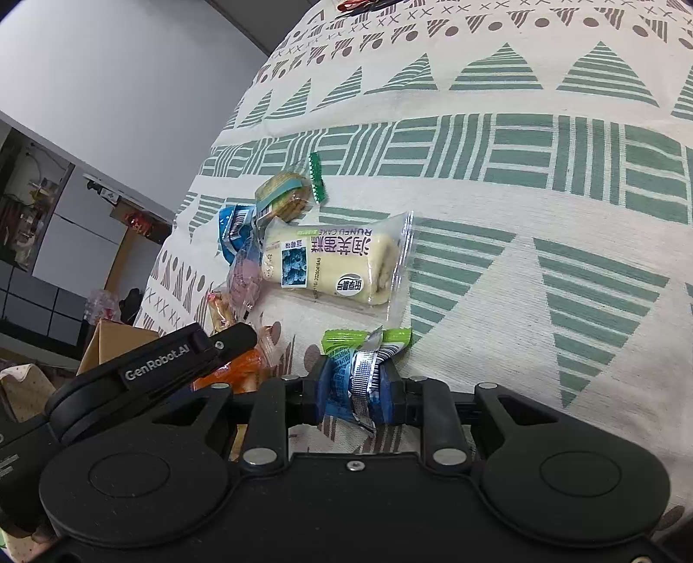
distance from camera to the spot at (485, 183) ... 0.165 metres
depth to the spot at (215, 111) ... 1.208 metres
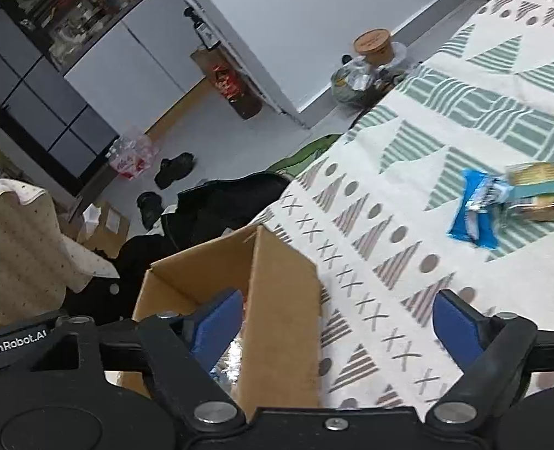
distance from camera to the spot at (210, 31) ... 1.451 metres
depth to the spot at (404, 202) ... 0.364 metres
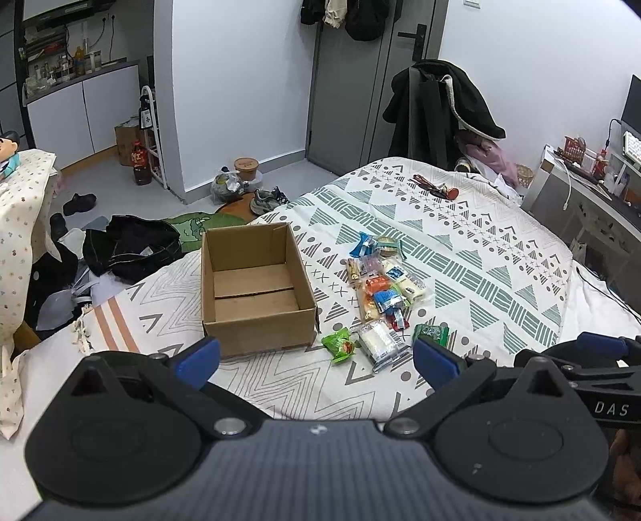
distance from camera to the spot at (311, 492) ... 0.041 metres
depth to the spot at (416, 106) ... 0.932 metres
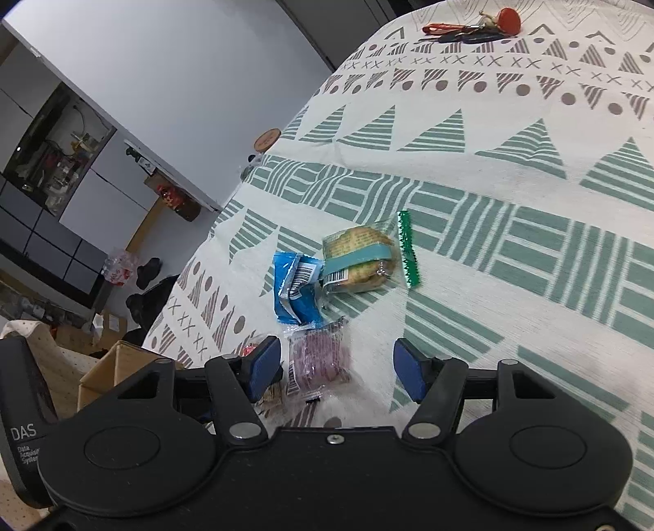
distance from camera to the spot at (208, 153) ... 1.158 metres
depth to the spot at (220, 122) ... 1.139 metres
